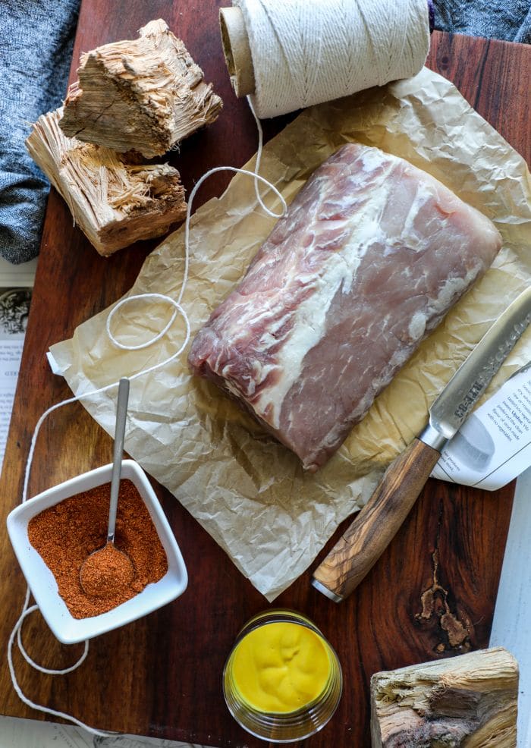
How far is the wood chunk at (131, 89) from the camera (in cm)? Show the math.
Edges: (63, 134), (189, 52)
True span ~ 8.8 cm
Apparent span = sqrt((189 - 63)**2 + (134 - 52)**2) = 150 px
Focal length ~ 620 px
Distance from the camera = focal length * true span / apparent span = 620 * 8.8 / 150 = 36.4 cm
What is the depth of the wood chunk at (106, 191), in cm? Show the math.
Edges: (59, 108), (144, 240)
True span ~ 9.8 cm
Apparent span = sqrt((144 - 59)**2 + (240 - 108)**2) = 157 px
Distance from the camera = focal length * true span / apparent span = 620 * 9.8 / 157 = 38.7 cm
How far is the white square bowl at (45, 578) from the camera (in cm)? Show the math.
Edges: (67, 480), (129, 623)
True span ~ 9.5 cm
Apparent span = sqrt((129 - 67)**2 + (623 - 480)**2) = 156 px
Distance from the camera = focal length * true span / apparent span = 620 * 9.5 / 156 = 37.8 cm
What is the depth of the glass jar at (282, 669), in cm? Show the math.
Edges: (283, 610), (283, 744)
True span ~ 8.3 cm
Apparent span = 744 - 610 = 134 px
Distance from the camera = focal length * true span / apparent span = 620 * 8.3 / 134 = 38.4 cm
